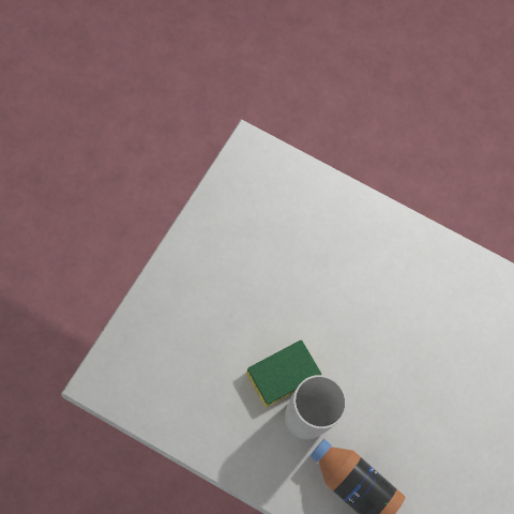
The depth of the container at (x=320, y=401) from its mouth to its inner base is 11 centimeters.
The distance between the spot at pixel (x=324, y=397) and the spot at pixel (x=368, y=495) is 14 centimeters.
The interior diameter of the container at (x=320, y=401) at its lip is 6 centimeters.
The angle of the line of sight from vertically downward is 22°.
